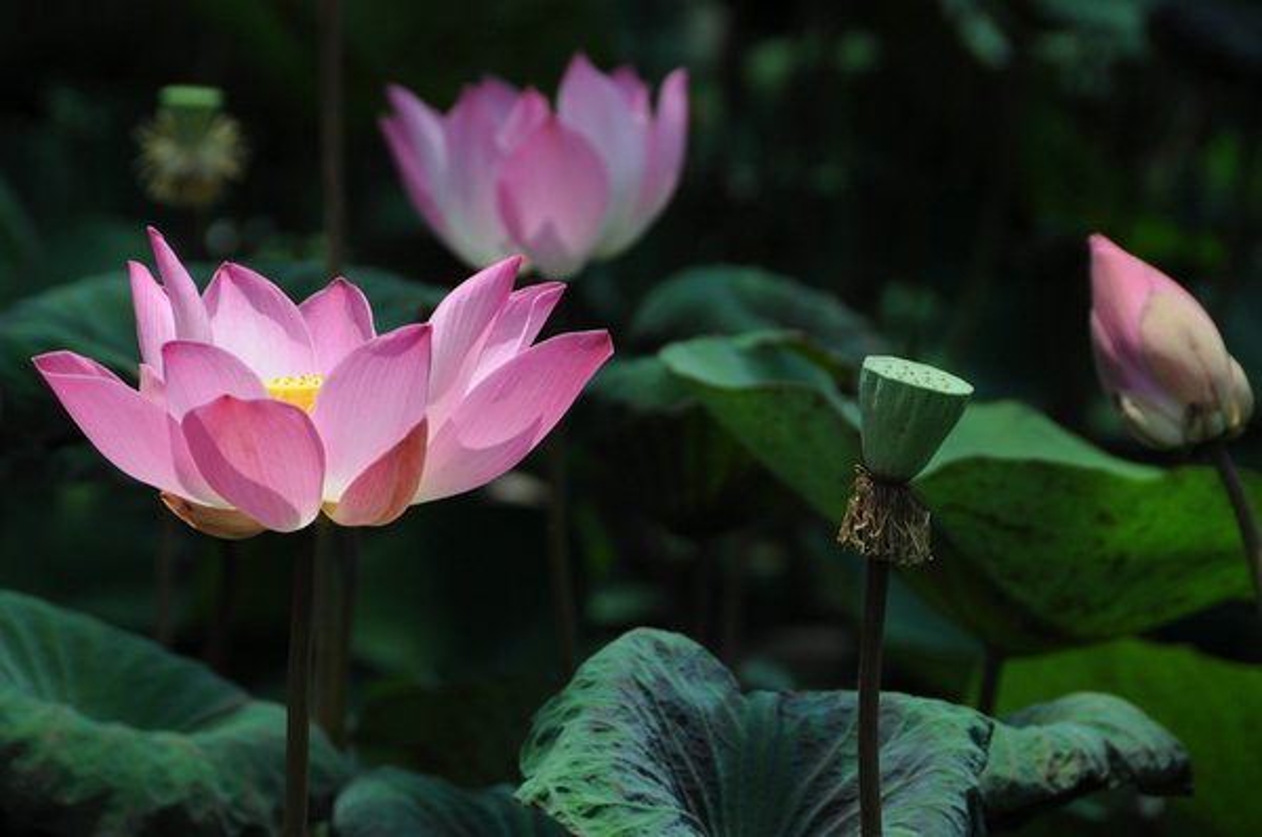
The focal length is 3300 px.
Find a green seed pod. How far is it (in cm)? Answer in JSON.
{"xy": [905, 415], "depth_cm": 126.5}
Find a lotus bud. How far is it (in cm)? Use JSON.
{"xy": [1162, 356], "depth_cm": 149.9}
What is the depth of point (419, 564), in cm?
251.6
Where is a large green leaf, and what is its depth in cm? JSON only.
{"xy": [749, 310], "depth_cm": 217.6}
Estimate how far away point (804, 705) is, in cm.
147.0
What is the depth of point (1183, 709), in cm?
185.1
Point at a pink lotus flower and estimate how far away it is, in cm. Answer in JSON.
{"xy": [324, 396], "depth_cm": 133.4}
